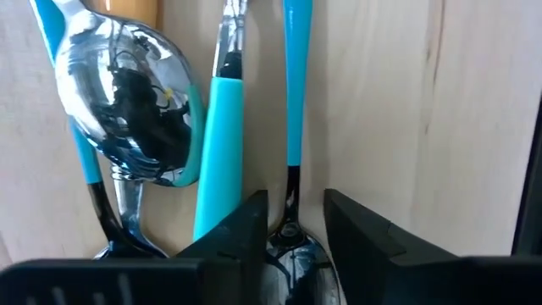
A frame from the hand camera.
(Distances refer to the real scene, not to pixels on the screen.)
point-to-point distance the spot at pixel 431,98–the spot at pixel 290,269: 7.7 cm
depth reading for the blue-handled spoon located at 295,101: 8.8 cm
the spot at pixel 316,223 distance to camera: 10.0 cm
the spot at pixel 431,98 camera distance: 9.4 cm
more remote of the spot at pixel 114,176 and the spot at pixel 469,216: the spot at pixel 469,216
